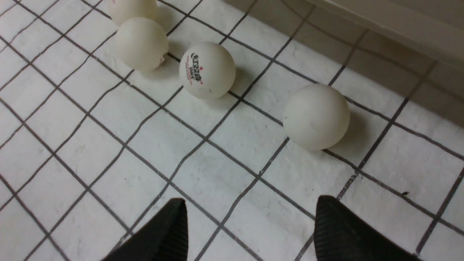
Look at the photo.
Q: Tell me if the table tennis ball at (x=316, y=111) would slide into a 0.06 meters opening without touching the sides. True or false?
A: true
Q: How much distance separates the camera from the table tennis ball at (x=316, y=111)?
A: 186 millimeters
